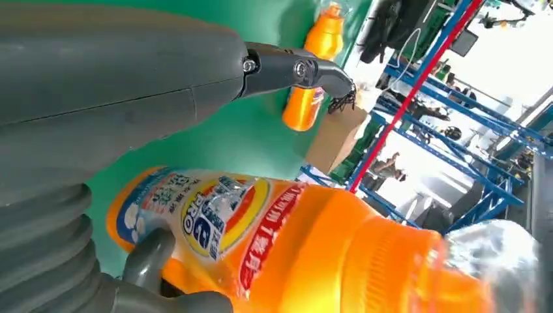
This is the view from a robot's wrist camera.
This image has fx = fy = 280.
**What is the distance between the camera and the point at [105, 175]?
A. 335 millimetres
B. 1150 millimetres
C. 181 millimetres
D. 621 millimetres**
A

